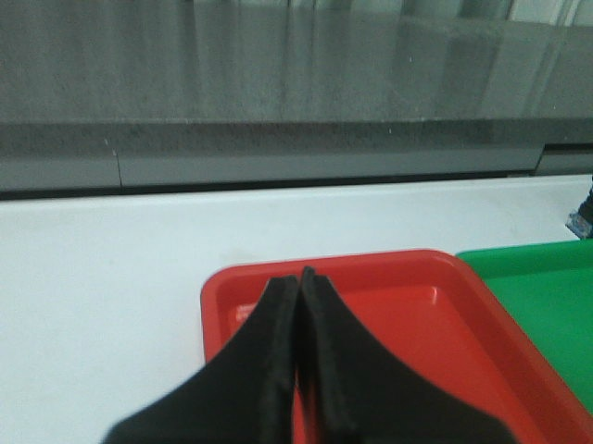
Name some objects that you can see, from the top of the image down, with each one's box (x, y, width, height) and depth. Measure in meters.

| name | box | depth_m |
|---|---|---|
| green plastic tray | [458, 240, 135, 174] | 0.477 |
| red plastic tray | [202, 251, 391, 193] | 0.440 |

